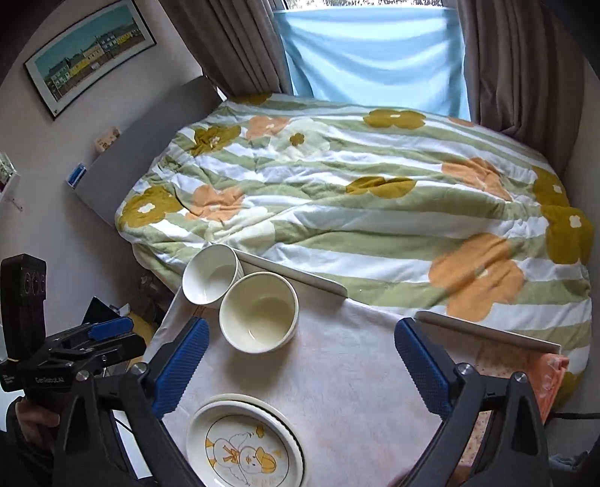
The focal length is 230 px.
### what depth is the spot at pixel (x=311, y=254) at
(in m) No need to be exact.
0.60 m.

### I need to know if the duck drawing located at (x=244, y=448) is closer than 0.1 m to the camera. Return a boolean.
False

